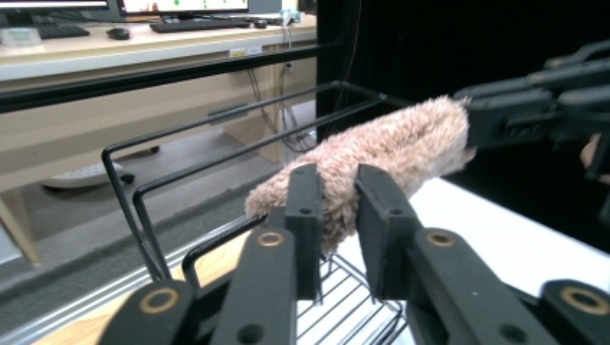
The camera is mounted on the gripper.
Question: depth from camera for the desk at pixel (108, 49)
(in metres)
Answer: ~1.021 m

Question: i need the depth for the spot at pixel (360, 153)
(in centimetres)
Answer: ~12.9 cm

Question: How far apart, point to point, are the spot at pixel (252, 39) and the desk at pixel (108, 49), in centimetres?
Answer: ~55.3 cm

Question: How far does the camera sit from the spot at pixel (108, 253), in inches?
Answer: ~47.0 in

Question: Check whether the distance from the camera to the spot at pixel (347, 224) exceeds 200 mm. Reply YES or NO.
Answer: NO

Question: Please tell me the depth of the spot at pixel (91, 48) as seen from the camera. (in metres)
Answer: ~0.995 m

